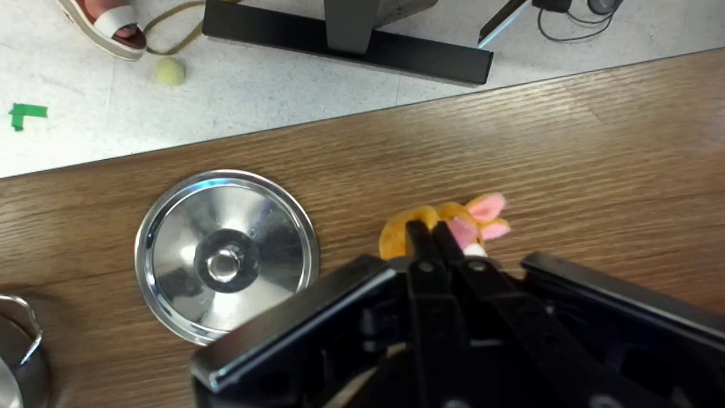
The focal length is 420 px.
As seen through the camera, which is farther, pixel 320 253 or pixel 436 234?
pixel 320 253

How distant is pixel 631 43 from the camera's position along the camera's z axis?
909 millimetres

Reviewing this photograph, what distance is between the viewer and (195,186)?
23.6 centimetres

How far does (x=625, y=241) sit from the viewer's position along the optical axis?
25.2 centimetres

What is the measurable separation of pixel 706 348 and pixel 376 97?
0.932 metres

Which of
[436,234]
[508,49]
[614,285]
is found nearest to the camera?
[614,285]

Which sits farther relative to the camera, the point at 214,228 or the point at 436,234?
the point at 214,228

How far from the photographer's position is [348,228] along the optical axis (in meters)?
0.244

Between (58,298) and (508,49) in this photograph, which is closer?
(58,298)

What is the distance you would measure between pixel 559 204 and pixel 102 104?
101.7 cm

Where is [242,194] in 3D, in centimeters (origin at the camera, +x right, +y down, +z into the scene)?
(-6.9, -0.7, 23.7)

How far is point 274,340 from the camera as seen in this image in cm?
8.9

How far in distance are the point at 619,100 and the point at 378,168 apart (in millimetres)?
146

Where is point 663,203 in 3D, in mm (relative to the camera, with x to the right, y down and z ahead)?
(180, -1, 250)

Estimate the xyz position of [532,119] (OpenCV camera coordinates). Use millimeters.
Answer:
(98, -50, 241)

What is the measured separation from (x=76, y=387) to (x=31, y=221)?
0.331 ft

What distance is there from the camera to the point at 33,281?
0.239m

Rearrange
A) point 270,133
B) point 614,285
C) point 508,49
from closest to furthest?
point 614,285 → point 270,133 → point 508,49

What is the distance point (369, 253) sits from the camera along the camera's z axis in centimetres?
24.6

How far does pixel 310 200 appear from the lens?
241mm

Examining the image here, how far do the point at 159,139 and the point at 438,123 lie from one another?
0.888 metres

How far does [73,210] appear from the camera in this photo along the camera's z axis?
236mm

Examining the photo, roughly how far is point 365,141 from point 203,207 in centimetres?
10.0
